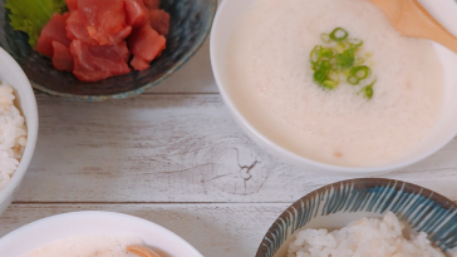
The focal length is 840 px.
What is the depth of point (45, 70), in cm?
47.6
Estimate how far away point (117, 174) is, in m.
0.474
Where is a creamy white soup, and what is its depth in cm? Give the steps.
Position in the image: (339, 107)
Endpoints: (234, 34), (435, 122)
Size in the image = √((435 - 234)² + (122 - 34)²) = 219 px
True size ≈ 12.2 cm
Distance = focal length · true size / size in the image = 840 · 12.2 / 219 = 46.8 cm
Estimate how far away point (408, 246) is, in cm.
42.1
